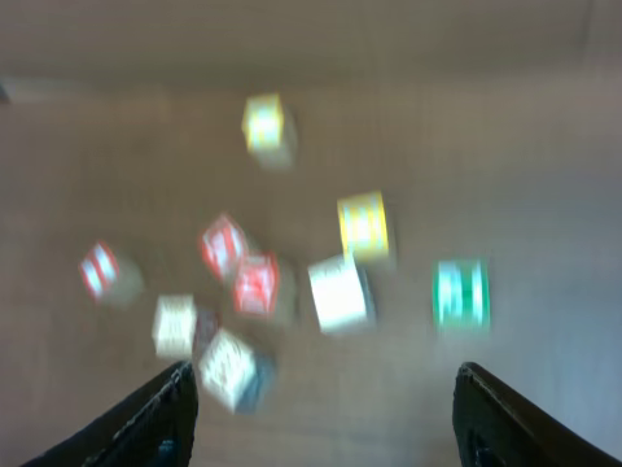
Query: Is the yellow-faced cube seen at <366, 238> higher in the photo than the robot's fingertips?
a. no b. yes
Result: b. yes
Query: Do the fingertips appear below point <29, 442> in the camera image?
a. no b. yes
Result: a. no
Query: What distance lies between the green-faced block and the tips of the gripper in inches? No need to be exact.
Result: 6 in
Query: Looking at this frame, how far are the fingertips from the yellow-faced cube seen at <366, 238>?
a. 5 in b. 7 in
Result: b. 7 in
